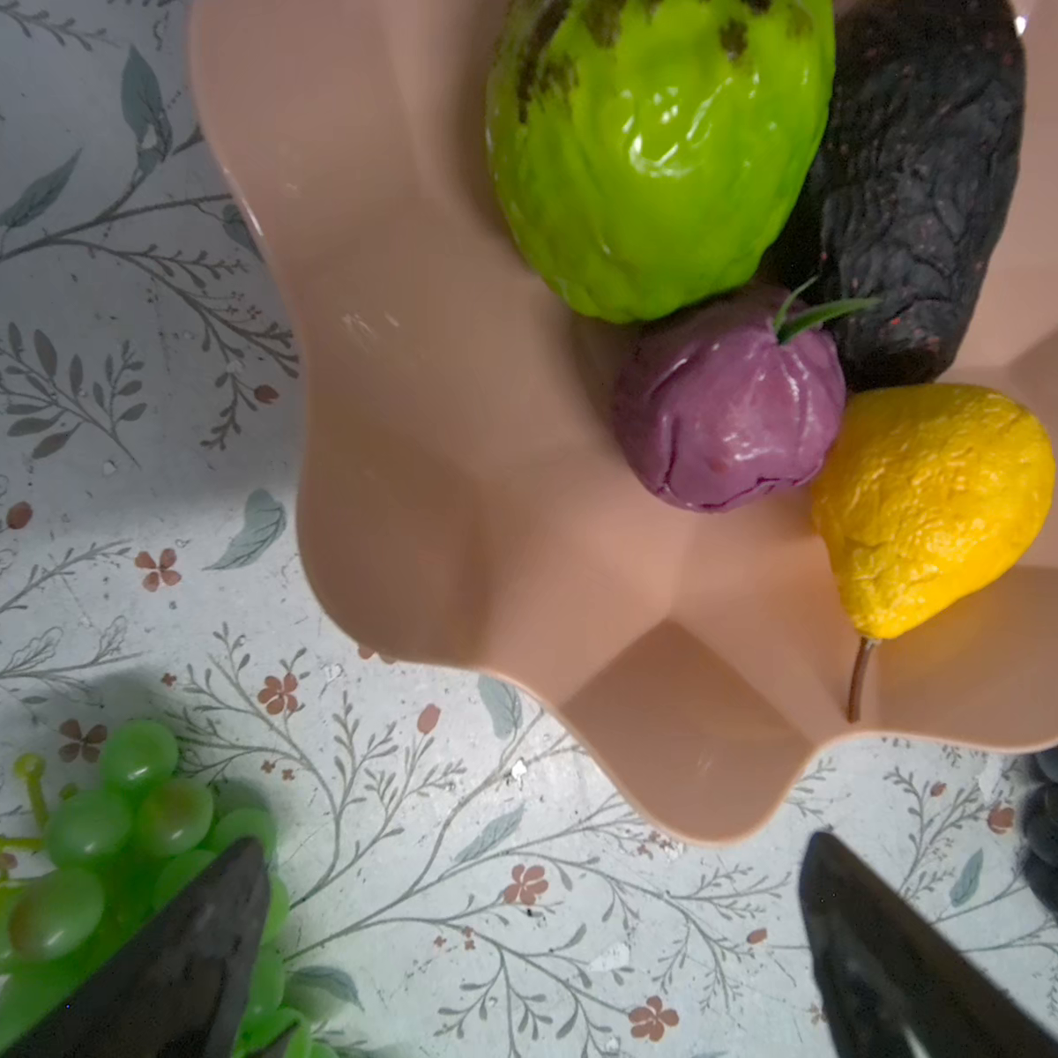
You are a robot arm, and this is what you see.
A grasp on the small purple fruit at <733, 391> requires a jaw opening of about 5 centimetres.
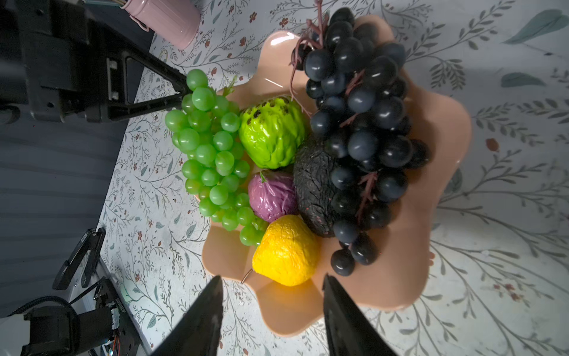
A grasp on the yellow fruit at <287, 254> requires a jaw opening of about 5 centimetres.
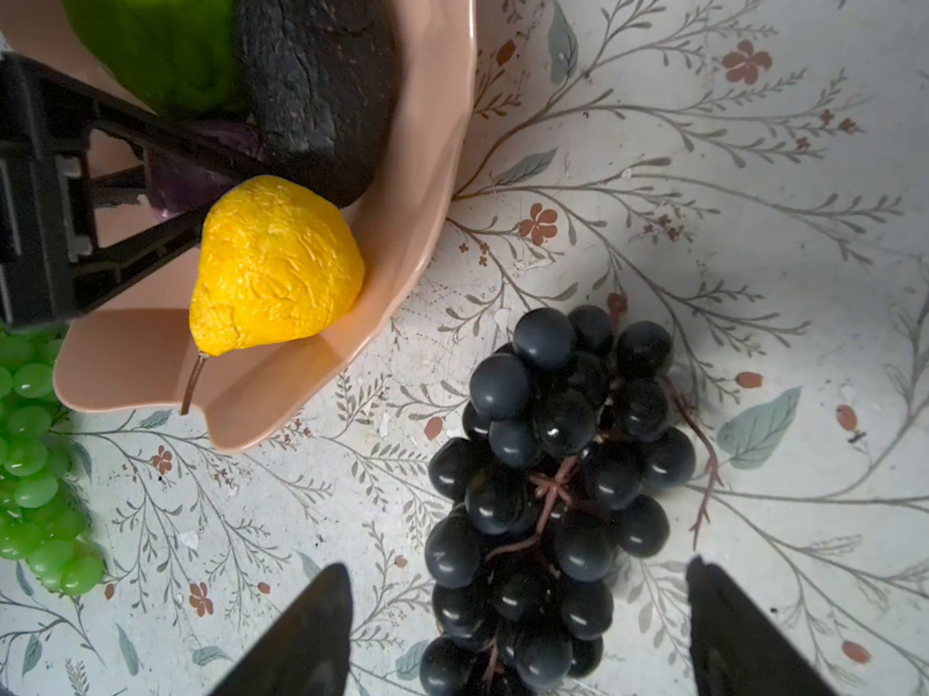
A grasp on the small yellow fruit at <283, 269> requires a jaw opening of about 5 centimetres.
